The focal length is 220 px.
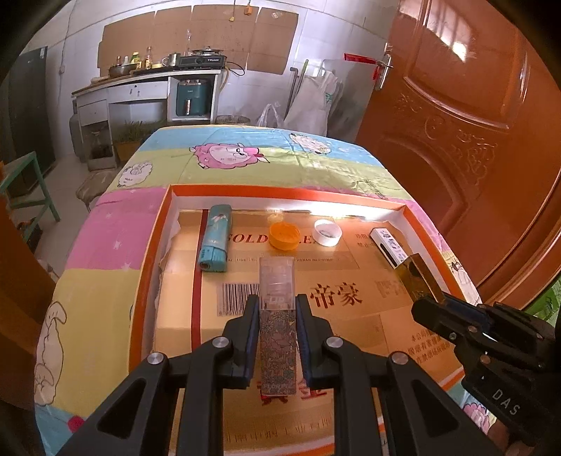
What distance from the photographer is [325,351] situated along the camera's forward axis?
7.6cm

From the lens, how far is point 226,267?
6.75 inches

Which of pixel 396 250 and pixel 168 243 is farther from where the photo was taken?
pixel 396 250

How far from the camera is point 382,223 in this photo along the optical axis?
0.874 feet

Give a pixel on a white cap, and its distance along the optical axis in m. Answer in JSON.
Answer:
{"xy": [327, 232], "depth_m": 0.217}

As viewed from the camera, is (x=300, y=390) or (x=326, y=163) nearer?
(x=300, y=390)

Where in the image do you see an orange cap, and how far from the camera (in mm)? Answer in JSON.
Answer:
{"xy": [285, 236], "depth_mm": 199}

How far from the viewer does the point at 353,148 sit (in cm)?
49.4

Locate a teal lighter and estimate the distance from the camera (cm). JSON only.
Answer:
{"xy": [216, 242], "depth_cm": 17.1}

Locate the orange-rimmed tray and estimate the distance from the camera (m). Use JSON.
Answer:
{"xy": [154, 246], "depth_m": 0.150}

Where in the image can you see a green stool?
(42, 186)

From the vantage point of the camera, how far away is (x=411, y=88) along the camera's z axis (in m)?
0.519

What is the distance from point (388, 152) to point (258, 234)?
0.767m

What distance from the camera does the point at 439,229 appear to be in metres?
0.527

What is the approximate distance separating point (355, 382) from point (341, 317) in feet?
0.351

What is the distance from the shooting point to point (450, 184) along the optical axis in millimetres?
466

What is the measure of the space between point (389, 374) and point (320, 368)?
2.6 centimetres

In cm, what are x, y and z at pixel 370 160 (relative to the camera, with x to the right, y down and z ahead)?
(22.5, -20.7, 46.3)

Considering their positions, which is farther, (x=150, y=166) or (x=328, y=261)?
(x=150, y=166)

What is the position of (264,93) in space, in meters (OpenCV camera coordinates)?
(-0.124, -1.310, 1.526)

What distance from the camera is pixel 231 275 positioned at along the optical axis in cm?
16.7

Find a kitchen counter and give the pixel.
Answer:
[147,81]

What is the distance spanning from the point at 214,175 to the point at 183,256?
0.486 feet
